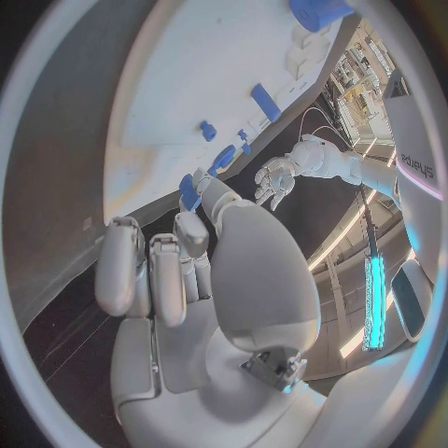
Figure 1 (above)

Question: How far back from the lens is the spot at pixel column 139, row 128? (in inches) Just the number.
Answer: 2.4

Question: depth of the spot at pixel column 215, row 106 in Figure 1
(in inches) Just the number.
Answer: 3.9

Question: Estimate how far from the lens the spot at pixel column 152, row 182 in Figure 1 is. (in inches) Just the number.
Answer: 5.9

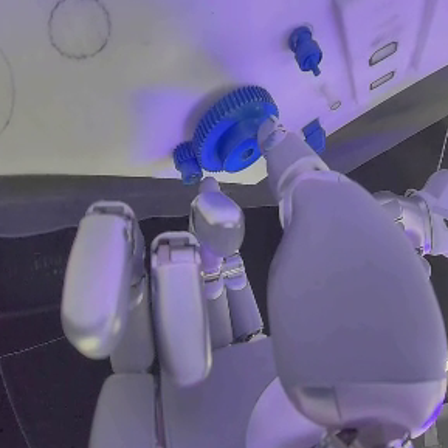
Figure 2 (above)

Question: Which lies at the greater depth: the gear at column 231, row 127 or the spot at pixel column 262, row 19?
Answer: gear at column 231, row 127

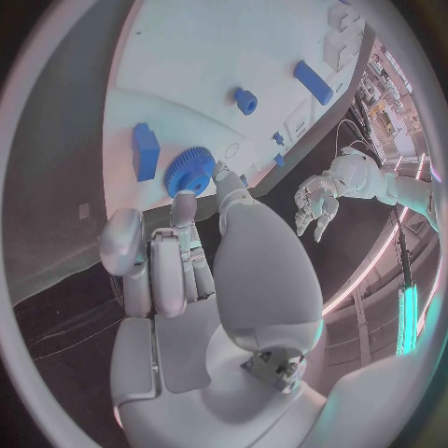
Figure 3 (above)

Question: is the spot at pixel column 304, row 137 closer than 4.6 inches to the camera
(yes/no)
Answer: No.

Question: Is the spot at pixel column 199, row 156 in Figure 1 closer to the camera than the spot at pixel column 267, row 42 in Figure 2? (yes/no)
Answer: No.

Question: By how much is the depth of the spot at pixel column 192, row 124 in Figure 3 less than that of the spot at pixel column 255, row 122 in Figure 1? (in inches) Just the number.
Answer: 4.8

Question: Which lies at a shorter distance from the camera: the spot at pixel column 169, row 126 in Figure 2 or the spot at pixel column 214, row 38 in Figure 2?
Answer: spot at pixel column 214, row 38 in Figure 2

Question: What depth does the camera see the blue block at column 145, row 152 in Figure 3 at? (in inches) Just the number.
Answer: 2.2

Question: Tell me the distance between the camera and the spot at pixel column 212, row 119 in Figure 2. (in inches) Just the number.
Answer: 4.6

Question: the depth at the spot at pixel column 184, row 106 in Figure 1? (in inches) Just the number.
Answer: 2.9

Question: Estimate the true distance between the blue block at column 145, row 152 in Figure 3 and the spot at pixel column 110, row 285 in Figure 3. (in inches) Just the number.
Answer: 27.8

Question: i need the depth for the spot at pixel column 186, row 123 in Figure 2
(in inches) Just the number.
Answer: 5.0

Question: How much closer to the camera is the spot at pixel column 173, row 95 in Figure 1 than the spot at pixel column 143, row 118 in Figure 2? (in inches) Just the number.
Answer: 1.9

